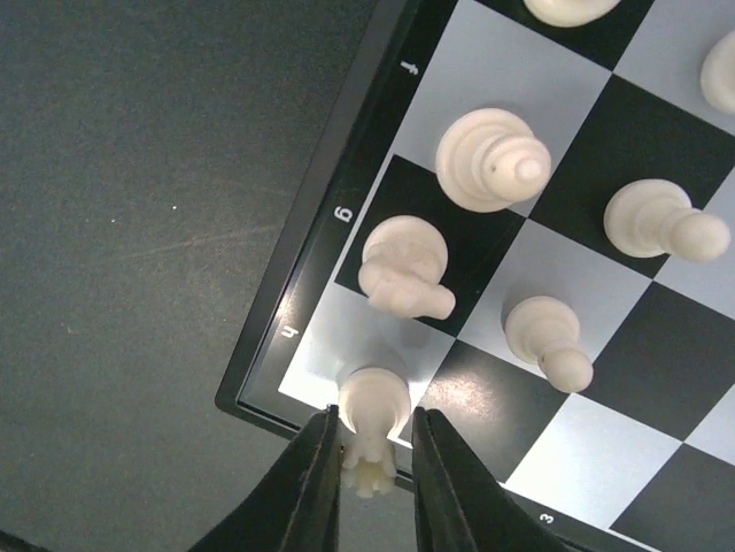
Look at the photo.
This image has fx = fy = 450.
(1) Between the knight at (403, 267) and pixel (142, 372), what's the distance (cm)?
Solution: roughly 9.6 cm
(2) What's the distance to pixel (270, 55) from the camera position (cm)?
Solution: roughly 10.4 cm
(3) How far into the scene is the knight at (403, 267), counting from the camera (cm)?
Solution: roughly 7.8 cm
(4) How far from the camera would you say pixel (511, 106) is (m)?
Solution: roughly 0.089 m
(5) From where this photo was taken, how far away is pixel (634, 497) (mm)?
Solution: roughly 115 mm
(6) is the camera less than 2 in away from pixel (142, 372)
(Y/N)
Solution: N
